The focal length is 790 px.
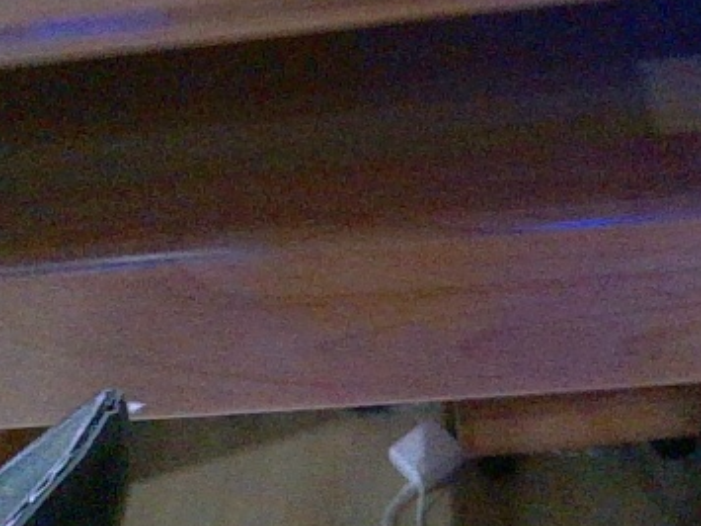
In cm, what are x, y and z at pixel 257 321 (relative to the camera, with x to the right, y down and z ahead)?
(-1.6, 1.0, 13.7)

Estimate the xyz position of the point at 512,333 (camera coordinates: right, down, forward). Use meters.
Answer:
(0.028, 0.012, 0.135)

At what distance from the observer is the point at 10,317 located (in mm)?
140

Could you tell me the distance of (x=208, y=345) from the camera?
141 mm

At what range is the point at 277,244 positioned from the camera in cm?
12.6

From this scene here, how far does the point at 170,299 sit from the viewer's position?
135 mm

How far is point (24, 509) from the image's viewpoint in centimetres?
7.7

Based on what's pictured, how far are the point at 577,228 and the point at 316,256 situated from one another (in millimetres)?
41

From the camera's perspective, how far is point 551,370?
0.140 meters

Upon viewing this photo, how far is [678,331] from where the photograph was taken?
13.3cm

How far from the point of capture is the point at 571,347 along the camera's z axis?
136 mm

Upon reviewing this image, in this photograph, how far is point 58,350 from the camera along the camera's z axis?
0.144 meters

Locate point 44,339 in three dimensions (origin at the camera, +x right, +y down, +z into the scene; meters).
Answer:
(-0.055, 0.014, 0.143)

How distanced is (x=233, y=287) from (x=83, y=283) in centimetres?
2.6
